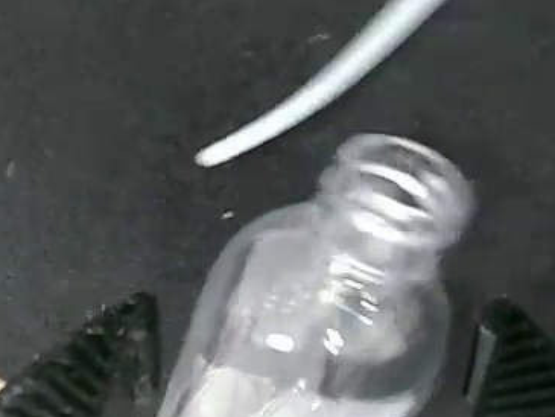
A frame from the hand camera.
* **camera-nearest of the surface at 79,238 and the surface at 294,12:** The surface at 294,12.
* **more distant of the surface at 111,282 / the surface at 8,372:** The surface at 8,372.
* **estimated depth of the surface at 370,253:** 5.0 inches.
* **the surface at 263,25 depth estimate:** 4.4 inches.
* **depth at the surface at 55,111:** 5.0 inches.
